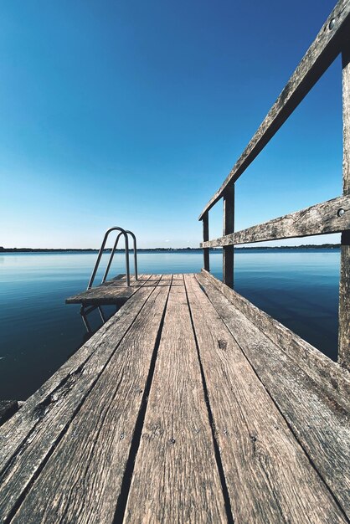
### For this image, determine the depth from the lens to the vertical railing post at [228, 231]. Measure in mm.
Roughly 2234 millimetres.

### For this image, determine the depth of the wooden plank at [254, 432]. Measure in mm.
Roughly 809 millimetres.

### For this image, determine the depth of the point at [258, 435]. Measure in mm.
Roughly 798 millimetres.

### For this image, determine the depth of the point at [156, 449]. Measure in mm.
Roughly 769 millimetres.

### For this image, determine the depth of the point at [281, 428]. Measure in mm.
Roughly 814 millimetres.

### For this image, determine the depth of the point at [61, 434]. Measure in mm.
Roughly 818 millimetres.

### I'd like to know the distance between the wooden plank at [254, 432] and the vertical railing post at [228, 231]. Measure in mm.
Roughly 1650 millimetres.

